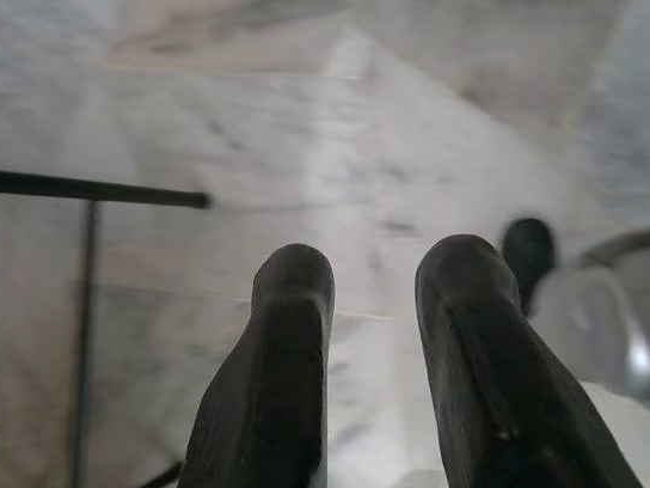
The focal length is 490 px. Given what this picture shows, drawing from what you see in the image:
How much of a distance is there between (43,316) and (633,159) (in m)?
0.909

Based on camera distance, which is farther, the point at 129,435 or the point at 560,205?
the point at 129,435

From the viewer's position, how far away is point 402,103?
604mm

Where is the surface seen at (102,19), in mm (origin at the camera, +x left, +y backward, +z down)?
(368, -816, -371)

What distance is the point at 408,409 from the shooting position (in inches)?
24.99

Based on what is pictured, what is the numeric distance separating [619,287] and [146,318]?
27.60 inches

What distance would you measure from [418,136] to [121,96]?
49.6 centimetres

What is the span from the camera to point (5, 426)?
862 mm

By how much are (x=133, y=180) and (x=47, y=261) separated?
8.56 inches

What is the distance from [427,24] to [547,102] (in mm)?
173

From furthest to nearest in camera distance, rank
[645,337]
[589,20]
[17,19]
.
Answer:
[17,19] → [589,20] → [645,337]

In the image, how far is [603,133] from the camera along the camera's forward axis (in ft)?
1.837

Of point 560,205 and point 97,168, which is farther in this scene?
point 97,168

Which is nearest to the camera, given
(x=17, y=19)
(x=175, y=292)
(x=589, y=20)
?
(x=589, y=20)

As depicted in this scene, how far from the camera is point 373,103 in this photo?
2.005 ft

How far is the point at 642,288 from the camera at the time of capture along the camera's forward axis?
23.9 centimetres

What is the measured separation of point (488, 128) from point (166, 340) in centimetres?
57.2

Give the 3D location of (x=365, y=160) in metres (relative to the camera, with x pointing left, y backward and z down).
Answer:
(-0.051, -0.620, -0.106)

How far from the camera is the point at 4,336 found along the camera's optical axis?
0.850m

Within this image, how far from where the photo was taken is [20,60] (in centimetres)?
85.9

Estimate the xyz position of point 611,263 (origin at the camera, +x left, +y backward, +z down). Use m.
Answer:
(-0.166, -0.275, 0.011)

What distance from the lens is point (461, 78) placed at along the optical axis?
58.7 cm
